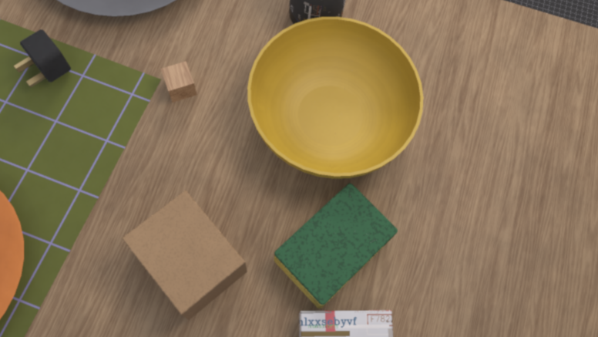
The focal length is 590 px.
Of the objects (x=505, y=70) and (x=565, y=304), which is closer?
(x=565, y=304)

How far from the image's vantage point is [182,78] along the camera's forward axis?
0.617 m

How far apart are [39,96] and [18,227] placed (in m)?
0.149

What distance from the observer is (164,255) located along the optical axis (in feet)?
1.737

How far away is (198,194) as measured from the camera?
23.84 inches

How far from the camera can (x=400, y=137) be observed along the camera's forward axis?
602 millimetres

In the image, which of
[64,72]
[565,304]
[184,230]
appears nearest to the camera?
[184,230]

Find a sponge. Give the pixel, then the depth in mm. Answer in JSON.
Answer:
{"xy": [334, 245], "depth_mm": 557}

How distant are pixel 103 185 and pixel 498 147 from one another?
0.420 metres

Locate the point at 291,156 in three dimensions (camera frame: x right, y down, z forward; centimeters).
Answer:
(-0.7, -1.3, 60.0)

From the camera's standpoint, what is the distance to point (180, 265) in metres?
0.527

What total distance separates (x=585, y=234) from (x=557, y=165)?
0.256 ft

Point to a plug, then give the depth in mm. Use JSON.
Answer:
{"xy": [42, 58], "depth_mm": 600}

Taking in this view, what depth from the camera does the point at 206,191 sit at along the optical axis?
1.992 feet

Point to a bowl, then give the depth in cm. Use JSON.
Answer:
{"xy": [334, 97], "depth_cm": 64.5}

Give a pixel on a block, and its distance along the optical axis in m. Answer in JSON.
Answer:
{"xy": [179, 82], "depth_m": 0.616}

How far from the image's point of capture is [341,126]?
634 millimetres

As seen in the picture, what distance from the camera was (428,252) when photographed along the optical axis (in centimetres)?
59.8

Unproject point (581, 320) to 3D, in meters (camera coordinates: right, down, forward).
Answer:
(0.281, 0.151, 0.583)

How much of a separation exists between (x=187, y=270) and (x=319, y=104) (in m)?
0.231
